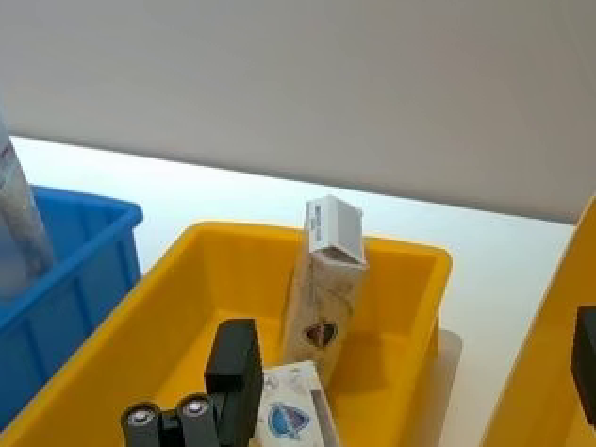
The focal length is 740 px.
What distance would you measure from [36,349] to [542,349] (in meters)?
0.30

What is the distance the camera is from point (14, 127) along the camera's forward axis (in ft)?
2.69

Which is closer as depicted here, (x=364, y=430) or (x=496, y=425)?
(x=496, y=425)

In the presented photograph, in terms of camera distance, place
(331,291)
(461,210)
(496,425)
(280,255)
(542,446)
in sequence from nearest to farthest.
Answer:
(496,425), (542,446), (331,291), (280,255), (461,210)

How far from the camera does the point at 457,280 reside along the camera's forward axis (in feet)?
1.81

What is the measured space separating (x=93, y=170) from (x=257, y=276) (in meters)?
0.30

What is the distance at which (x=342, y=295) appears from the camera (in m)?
0.41

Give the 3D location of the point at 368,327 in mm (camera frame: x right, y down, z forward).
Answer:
(48, 70, 500)

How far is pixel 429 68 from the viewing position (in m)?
0.59

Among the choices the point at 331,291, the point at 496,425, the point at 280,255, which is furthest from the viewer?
the point at 280,255

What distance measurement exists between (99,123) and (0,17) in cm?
13.2

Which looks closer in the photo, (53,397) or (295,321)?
(53,397)

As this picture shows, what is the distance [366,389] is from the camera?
45.7cm

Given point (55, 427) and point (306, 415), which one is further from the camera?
point (55, 427)

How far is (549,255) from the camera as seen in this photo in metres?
0.57

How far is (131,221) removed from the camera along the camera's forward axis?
0.52 meters

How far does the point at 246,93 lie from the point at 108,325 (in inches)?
12.44

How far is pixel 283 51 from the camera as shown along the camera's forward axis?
643 millimetres

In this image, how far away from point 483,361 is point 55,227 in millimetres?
320

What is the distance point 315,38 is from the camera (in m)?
0.62

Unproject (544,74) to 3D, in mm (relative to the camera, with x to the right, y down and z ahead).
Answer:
(191, -116, 557)

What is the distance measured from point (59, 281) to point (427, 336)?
0.23m

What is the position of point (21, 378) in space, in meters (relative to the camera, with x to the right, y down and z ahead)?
(-0.161, 0.091, 0.458)
